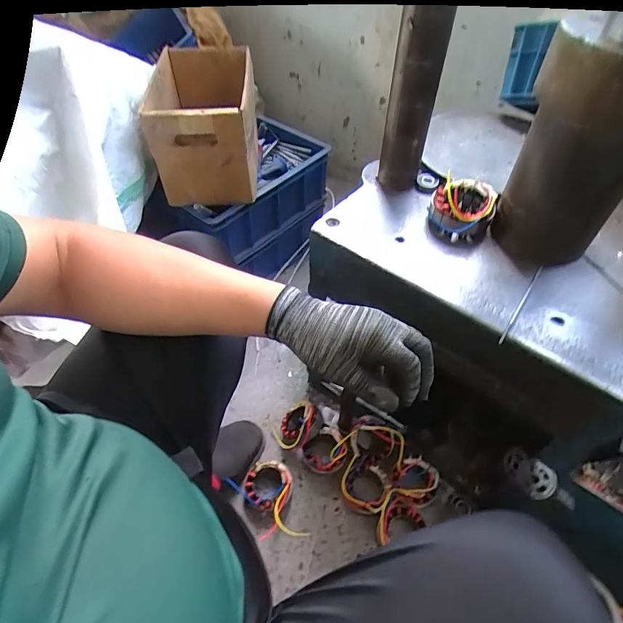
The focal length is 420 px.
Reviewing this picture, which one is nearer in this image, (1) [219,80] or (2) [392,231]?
(2) [392,231]

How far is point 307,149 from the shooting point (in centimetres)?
108.6

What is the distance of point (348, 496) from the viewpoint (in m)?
0.747

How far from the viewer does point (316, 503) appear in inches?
30.87

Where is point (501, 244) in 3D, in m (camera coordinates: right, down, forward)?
(0.266, -0.094, 0.584)

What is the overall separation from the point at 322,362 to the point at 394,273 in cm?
21.5

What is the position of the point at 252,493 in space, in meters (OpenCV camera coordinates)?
(-0.108, 0.331, 0.758)

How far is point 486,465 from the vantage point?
0.681 meters

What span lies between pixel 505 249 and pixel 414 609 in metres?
0.460

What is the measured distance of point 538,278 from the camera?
556mm

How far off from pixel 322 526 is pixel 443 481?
0.245 meters

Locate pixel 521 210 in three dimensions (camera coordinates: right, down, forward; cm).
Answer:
(27.1, -13.0, 53.6)

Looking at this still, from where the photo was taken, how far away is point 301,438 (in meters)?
0.801

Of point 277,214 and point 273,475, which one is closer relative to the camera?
point 273,475

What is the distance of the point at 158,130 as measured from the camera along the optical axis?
0.776m

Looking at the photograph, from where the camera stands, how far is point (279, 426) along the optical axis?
2.876 ft

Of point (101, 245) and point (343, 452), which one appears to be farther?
point (343, 452)

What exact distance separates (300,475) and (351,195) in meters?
0.535

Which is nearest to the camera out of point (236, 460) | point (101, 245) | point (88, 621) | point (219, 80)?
point (88, 621)

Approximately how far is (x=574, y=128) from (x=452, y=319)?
24.7cm

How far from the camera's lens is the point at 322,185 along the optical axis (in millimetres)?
1129

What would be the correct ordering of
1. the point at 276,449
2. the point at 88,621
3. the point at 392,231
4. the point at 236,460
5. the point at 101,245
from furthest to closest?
1. the point at 276,449
2. the point at 236,460
3. the point at 392,231
4. the point at 101,245
5. the point at 88,621

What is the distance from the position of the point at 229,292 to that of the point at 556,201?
1.333ft
